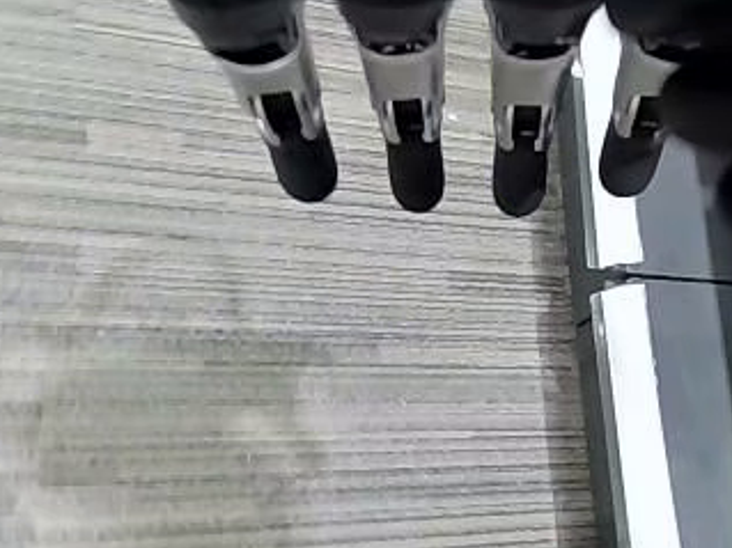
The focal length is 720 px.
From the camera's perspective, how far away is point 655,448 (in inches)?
19.09

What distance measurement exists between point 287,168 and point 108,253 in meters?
0.482

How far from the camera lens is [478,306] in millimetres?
670

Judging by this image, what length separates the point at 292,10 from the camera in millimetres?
126

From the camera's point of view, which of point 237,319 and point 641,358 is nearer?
point 641,358

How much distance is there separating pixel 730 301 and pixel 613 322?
0.351ft

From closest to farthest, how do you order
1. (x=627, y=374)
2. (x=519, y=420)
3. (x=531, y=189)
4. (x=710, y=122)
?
(x=710, y=122), (x=531, y=189), (x=627, y=374), (x=519, y=420)

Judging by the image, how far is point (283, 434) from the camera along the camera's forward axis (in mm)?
606

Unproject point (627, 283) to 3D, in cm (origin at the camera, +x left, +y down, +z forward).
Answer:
(-20.2, 0.5, 53.4)

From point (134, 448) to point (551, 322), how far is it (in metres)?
0.375

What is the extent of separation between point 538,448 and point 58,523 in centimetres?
38.2

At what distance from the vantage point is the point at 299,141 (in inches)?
7.34

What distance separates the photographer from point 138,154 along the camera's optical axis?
679mm

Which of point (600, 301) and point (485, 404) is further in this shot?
point (485, 404)

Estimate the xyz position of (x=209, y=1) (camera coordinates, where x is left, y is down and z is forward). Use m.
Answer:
(0.017, -0.032, 0.095)

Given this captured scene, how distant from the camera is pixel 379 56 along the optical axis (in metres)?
0.155

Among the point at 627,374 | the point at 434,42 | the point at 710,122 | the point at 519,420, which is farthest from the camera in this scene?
the point at 519,420

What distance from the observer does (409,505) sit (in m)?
0.597

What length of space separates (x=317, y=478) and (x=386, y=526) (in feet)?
0.229

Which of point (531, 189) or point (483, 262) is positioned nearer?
point (531, 189)

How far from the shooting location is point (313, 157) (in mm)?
194

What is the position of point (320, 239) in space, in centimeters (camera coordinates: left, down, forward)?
(3.8, -3.0, 67.3)

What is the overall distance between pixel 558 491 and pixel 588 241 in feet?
0.756
